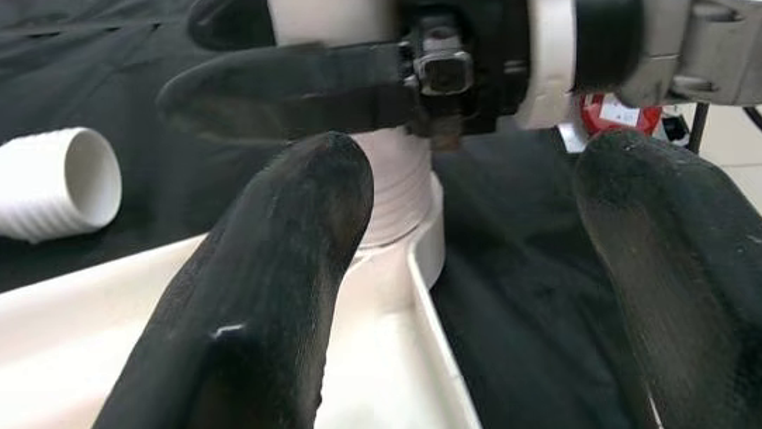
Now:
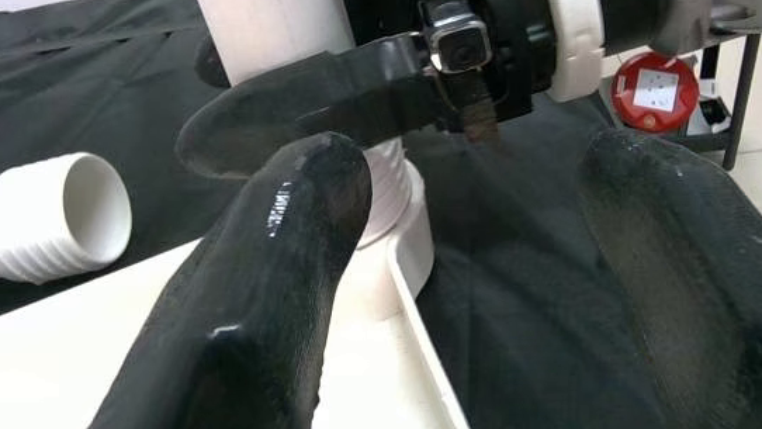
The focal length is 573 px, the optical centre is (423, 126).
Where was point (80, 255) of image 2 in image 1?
[77, 218]
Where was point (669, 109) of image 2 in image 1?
[634, 123]
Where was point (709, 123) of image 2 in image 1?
[670, 139]
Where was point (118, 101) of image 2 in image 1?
[109, 85]
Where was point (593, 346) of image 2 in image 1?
[520, 310]
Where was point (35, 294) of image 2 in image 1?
[31, 253]
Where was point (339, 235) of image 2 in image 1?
on the gripper
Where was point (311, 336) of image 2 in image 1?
on the gripper
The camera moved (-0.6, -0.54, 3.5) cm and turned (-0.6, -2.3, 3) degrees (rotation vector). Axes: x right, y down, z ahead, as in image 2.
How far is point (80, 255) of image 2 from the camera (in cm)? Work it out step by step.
Match in image 1: (77, 218)
Lens distortion: small
Without the rotation = (77, 218) rotated by (0.6, 2.3, -3) degrees = (113, 227)
Disparity in x = 113 - 80 = 33 px
Pixels from centre = 113 - 423 = -310 px
Depth = (focal length * move right - pixels from centre * move ahead) / disparity = (573 * (-0.6) - (-310) * 3.5) / 33 = (-343.8 - (-1085)) / 33 = 741.2 / 33 = 22.5 cm
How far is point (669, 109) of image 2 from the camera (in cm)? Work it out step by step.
Match in image 1: (634, 123)
Lens distortion: small
Without the rotation = (634, 123) rotated by (0.6, 2.3, -3) degrees = (660, 105)
Disparity in x = 660 - 669 = -9 px, too small to triangulate
Depth ~ 103.5 cm
